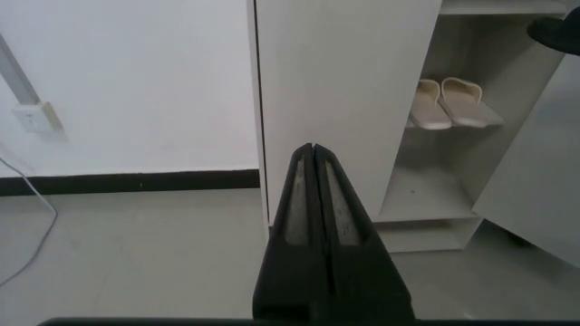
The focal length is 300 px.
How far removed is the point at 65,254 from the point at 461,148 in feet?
3.231

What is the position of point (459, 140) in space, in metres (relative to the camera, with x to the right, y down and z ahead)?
(0.410, -0.061, 0.709)

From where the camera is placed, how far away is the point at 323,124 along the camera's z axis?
1.506ft

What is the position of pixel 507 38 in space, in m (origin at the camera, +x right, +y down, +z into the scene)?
(0.407, -0.237, 0.548)

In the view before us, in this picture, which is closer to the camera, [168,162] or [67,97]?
[67,97]

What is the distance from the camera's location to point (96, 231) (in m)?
0.774

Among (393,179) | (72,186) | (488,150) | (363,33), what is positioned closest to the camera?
(363,33)

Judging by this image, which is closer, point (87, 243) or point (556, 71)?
point (556, 71)

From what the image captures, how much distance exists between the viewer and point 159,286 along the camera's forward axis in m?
0.659

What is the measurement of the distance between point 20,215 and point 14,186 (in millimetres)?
96

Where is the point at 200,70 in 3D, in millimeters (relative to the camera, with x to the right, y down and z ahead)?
(-194, -214, 664)

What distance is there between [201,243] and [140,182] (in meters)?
0.273

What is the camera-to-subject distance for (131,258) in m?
0.713

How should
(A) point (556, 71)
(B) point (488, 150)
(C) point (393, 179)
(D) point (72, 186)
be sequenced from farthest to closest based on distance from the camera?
(D) point (72, 186) → (C) point (393, 179) → (B) point (488, 150) → (A) point (556, 71)

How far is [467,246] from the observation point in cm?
74.9

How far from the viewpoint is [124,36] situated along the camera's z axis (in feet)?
2.014

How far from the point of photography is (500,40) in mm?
567

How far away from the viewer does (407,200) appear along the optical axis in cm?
67.9

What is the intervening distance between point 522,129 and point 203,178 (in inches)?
29.07

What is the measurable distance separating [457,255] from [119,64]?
2.968 feet

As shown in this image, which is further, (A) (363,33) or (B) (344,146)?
(B) (344,146)

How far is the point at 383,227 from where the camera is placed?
0.746m

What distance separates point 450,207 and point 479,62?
31.9 centimetres
